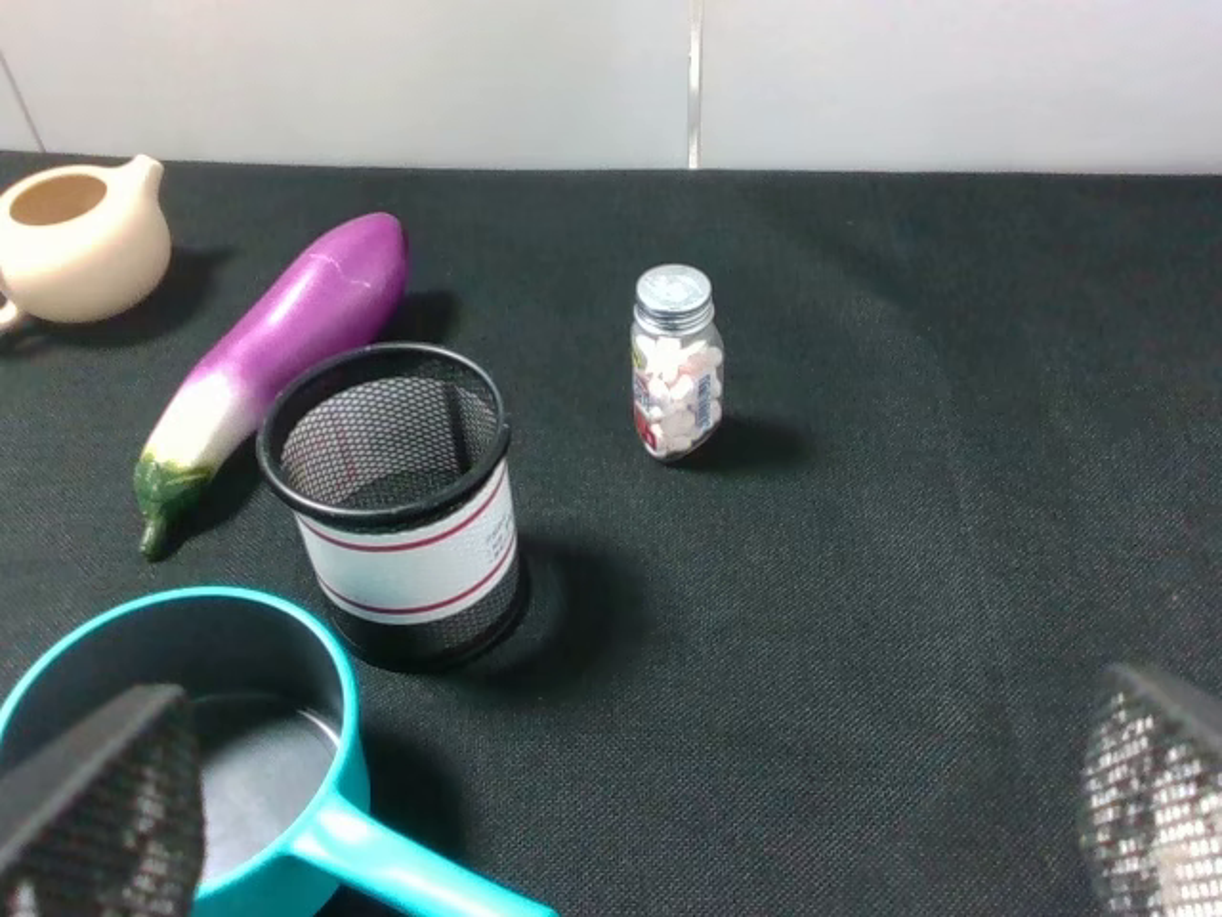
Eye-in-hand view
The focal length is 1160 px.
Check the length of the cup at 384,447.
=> 11.5 centimetres
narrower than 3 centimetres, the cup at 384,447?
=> nope
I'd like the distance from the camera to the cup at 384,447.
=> 43.7 centimetres
